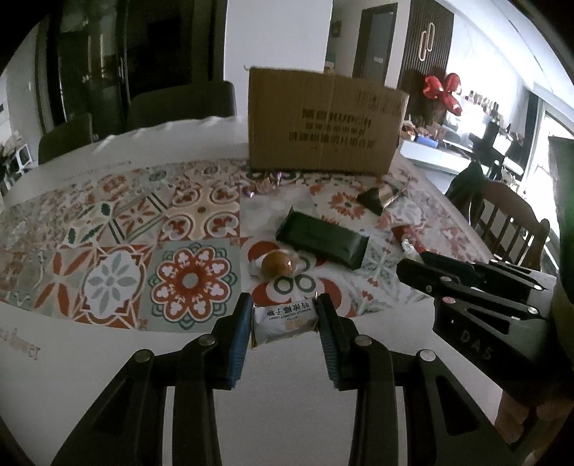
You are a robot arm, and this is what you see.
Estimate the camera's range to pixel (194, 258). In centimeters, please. Roughly 19.5 centimeters
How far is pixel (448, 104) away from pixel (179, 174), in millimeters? Roughly 2657 millimeters
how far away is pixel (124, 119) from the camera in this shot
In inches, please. Roughly 41.7 inches
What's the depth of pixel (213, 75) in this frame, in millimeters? Roughly 947 millimeters
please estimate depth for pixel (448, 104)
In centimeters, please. Roughly 150.2 centimeters
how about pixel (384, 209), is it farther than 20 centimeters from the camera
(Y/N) Y
